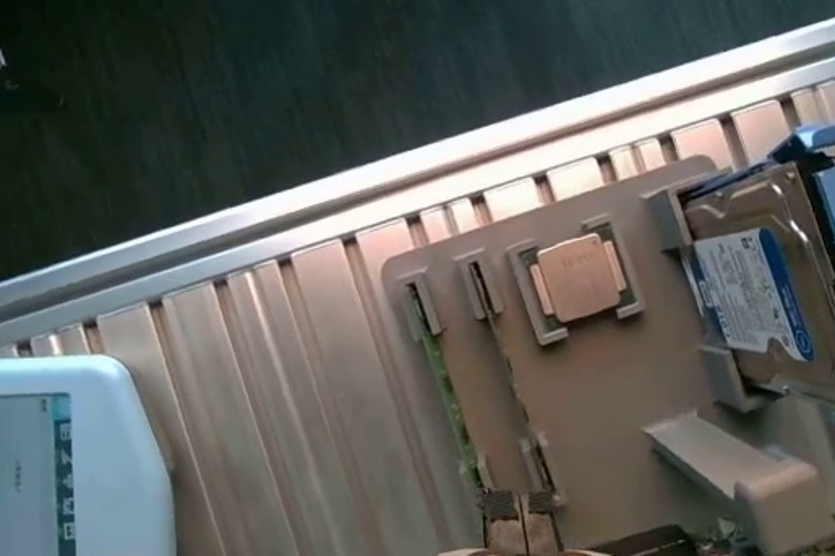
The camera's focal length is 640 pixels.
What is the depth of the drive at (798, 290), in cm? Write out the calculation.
True size ≈ 10.3 cm
Opposite edges: (762, 163), (832, 406)
Apparent size = √((832 - 762)² + (406 - 163)²) = 253 px
Distance = focal length · true size / apparent size = 640 · 10.3 / 253 = 26.1 cm
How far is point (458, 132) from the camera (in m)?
1.213
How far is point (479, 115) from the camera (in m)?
1.217
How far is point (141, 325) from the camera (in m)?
0.371
